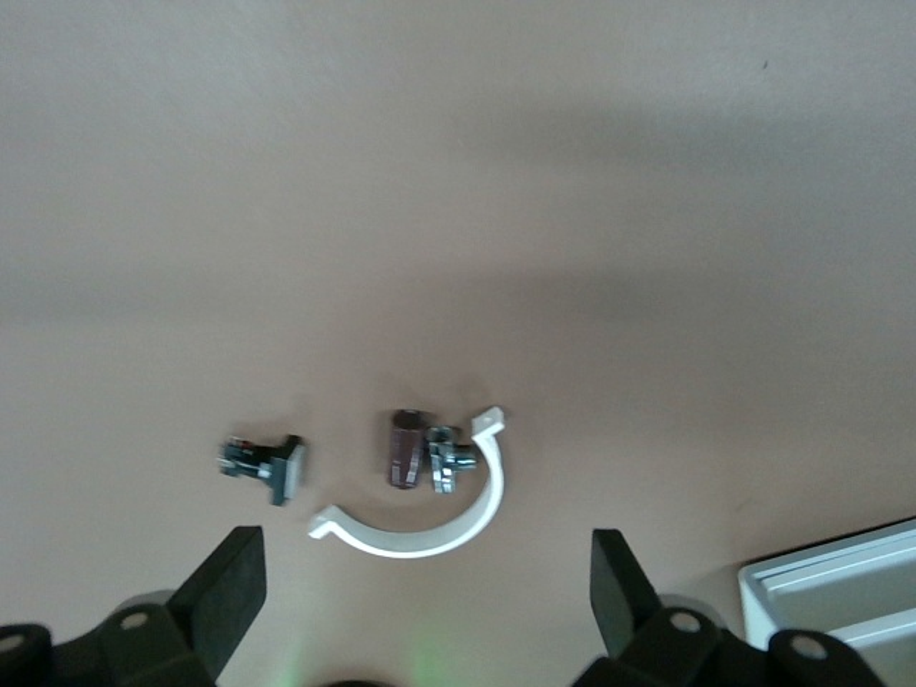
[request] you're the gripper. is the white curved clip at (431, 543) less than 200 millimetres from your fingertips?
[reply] no
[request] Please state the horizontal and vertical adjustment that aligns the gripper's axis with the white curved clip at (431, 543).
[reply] 18 millimetres to the left; 141 millimetres down
